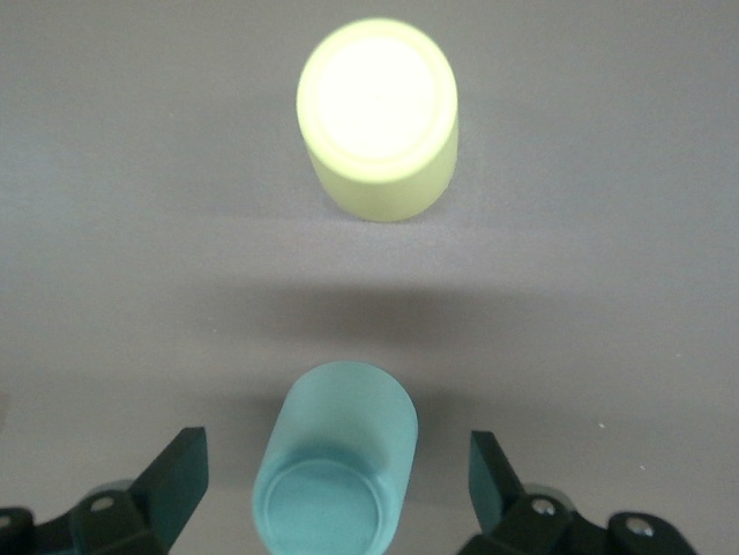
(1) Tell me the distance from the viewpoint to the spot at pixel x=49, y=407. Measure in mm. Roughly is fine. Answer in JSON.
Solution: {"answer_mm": 257}
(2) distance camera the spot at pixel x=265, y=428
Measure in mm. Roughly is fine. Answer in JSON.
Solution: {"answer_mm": 250}
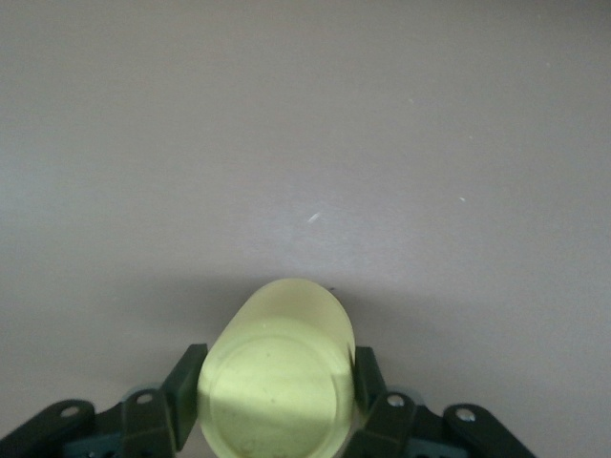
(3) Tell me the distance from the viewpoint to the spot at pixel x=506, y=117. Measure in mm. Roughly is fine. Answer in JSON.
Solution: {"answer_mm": 233}
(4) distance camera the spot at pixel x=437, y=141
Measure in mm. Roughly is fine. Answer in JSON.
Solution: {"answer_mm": 233}
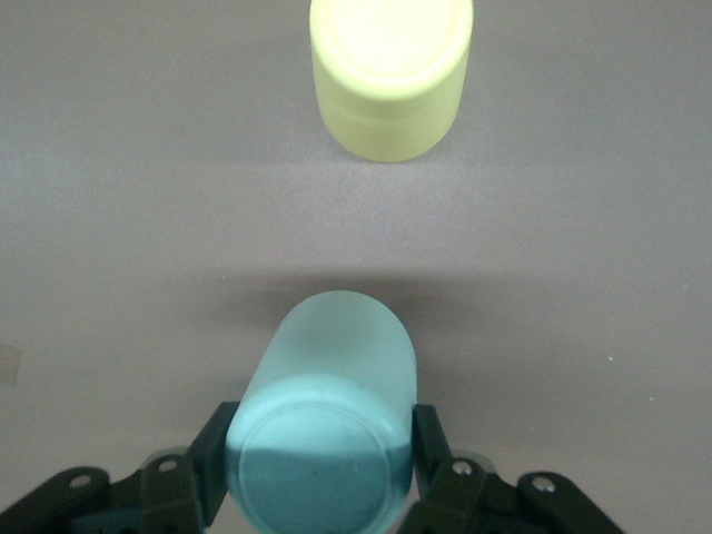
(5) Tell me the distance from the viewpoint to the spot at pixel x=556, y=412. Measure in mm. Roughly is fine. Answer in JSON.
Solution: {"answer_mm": 237}
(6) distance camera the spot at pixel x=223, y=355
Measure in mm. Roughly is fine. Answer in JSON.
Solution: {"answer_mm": 244}
